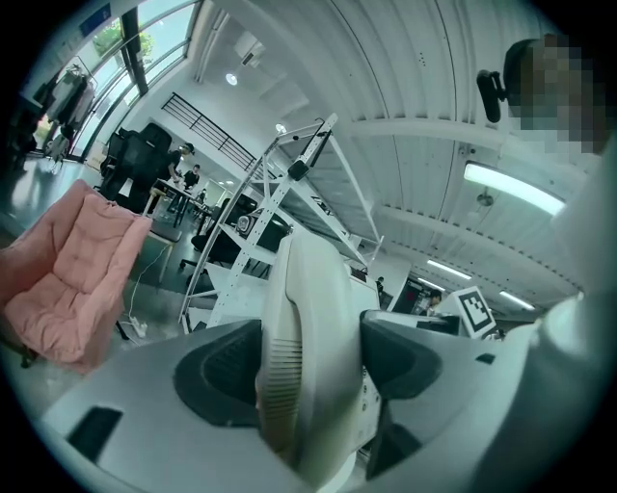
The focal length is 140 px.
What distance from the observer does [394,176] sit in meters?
2.044

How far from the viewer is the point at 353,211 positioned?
1681 millimetres

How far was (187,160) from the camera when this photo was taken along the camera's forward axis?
13.774ft

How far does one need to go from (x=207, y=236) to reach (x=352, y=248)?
5.459 feet

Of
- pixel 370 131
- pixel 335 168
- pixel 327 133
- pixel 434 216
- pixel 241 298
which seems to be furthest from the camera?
pixel 434 216

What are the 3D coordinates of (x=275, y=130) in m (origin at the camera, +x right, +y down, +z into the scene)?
(-1.607, -5.359, 5.451)

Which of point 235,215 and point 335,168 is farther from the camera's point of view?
point 235,215

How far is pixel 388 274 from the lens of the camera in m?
5.085

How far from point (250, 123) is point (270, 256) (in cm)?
727.4

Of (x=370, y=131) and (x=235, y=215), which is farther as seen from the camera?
(x=235, y=215)

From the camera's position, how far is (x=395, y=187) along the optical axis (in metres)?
2.257

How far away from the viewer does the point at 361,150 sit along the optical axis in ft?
6.103

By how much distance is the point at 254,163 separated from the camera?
106.9cm

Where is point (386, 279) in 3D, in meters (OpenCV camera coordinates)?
(2.848, 1.207, 5.061)

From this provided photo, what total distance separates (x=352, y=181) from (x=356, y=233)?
1.442m

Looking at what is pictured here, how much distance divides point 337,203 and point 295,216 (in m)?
0.560

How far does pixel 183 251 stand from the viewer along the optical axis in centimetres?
167.5
